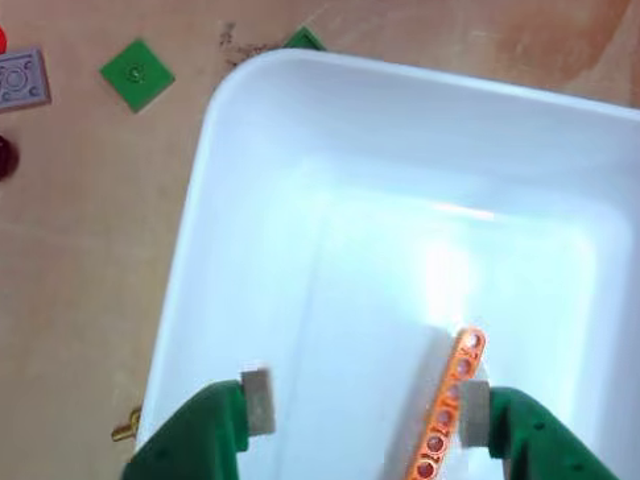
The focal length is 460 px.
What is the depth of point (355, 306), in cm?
24.8
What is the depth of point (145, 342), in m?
0.259
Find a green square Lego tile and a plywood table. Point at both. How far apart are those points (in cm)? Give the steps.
Green square Lego tile: at (137, 74), depth ≈ 25.9 cm
Plywood table: at (82, 220), depth ≈ 25.6 cm
Offset in the image plane ≈ 8.8 cm
Depth offset = 25.9 - 25.6 = 0.3 cm
Straight-line distance = √(offset in the image plane² + depth offset²) = √(8.8² + 0.3²) = 8.8 cm
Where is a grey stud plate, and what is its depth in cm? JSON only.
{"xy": [11, 82], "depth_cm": 25.4}
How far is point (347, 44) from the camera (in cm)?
26.3
